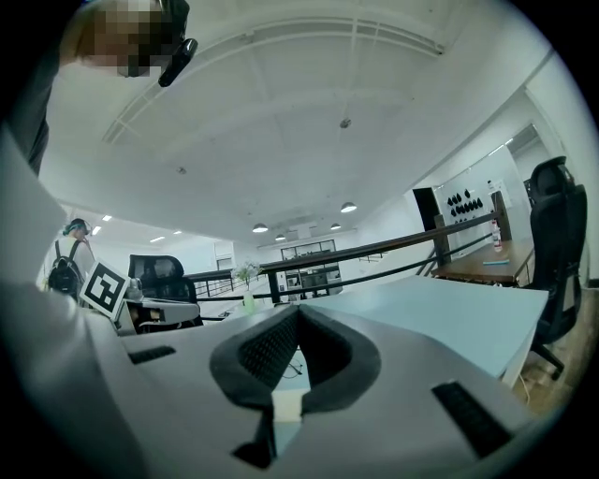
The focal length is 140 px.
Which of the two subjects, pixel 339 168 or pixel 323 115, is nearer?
pixel 323 115

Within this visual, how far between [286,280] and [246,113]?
7.43 metres

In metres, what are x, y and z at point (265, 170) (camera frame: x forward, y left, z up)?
(3.225, 0.849, 1.640)

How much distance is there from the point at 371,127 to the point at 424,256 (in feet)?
9.23

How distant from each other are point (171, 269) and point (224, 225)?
427.2 cm

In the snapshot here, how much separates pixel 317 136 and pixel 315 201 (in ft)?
8.37

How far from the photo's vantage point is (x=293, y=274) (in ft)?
25.54

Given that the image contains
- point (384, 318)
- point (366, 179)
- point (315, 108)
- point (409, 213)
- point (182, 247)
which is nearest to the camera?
point (384, 318)

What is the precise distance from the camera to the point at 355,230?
6181 mm

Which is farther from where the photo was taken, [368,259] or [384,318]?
[368,259]

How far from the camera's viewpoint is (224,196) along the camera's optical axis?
3506mm

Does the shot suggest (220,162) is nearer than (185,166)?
No

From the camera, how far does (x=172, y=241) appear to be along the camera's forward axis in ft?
16.57

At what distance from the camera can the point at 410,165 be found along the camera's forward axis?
232.3cm

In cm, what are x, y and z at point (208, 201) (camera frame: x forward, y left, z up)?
(329.4, 242.3, 94.9)

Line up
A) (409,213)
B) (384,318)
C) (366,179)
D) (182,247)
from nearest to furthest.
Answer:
(384,318), (409,213), (366,179), (182,247)

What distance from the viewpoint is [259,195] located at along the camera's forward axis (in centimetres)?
407.6

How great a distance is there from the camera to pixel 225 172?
2.90 m

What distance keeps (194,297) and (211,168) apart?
2.95 meters

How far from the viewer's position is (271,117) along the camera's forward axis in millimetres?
2019

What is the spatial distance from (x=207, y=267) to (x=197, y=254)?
719mm

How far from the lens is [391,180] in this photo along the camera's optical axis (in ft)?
10.09

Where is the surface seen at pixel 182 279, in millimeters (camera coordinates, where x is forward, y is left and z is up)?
(728, 743, -266)
